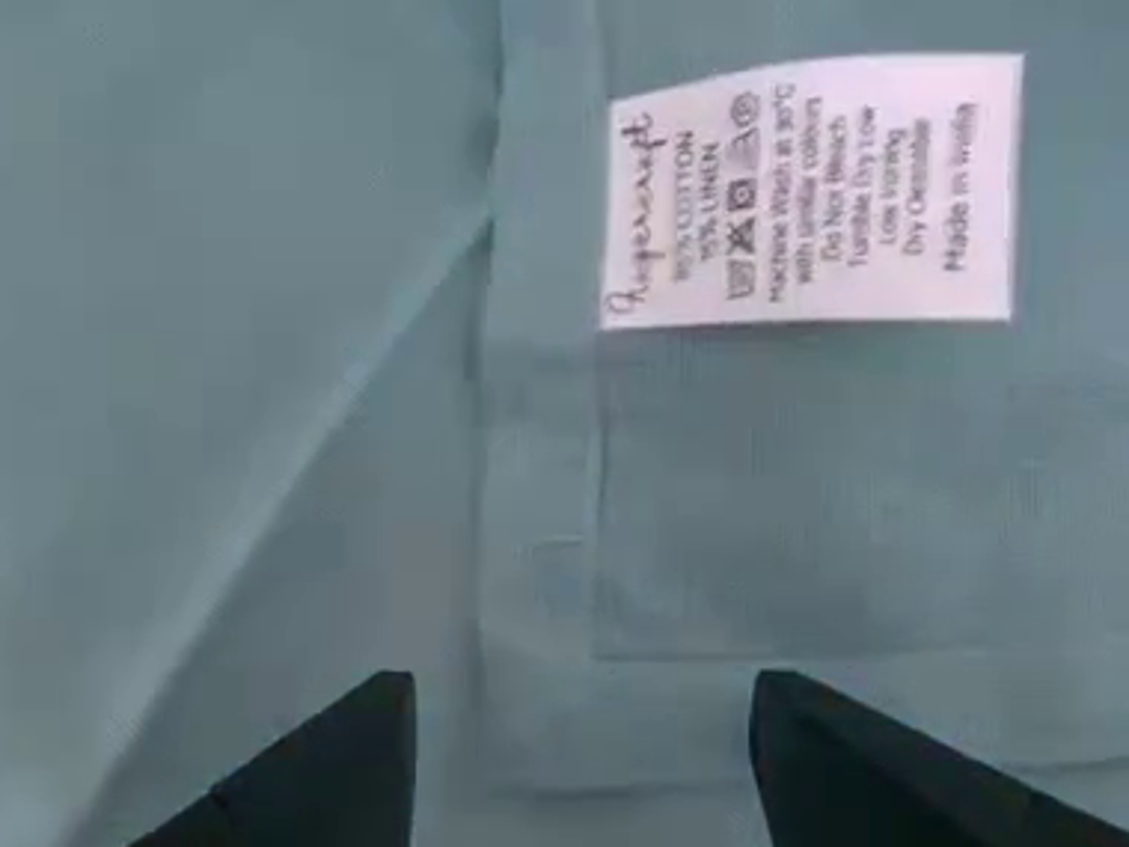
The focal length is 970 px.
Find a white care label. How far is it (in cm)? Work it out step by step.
Location: (806, 176)
Edges: (610, 195), (1014, 185)
Size in pixels = √((1014 - 610)² + (195 - 185)²) = 404 px
Physical size ≈ 4.9 cm
Depth = focal length × physical size / size in pixels = 970 × 4.9 / 404 = 11.8 cm
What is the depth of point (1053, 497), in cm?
11.6
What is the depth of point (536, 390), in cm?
12.0
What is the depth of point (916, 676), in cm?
11.7
